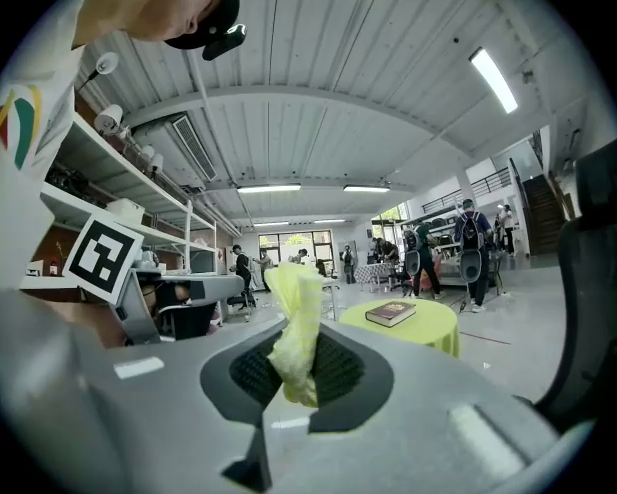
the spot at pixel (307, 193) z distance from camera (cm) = 377.8
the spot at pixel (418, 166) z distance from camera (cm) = 276.5
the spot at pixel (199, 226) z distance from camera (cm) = 223.3
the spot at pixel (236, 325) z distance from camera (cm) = 237.2
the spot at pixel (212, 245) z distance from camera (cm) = 251.5
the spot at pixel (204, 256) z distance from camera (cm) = 241.2
